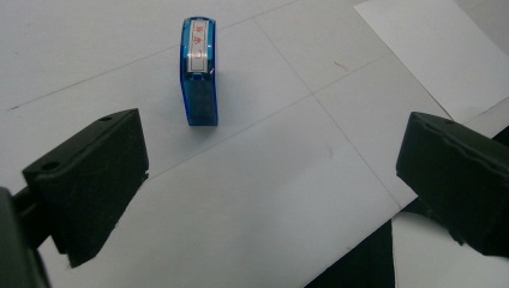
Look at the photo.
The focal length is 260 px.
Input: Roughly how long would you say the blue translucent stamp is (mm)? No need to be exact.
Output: 68 millimetres
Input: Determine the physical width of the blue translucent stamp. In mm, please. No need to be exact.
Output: 19 millimetres
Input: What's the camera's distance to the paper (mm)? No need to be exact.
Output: 247 millimetres
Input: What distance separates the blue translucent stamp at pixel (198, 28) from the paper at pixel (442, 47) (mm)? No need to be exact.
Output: 234 millimetres
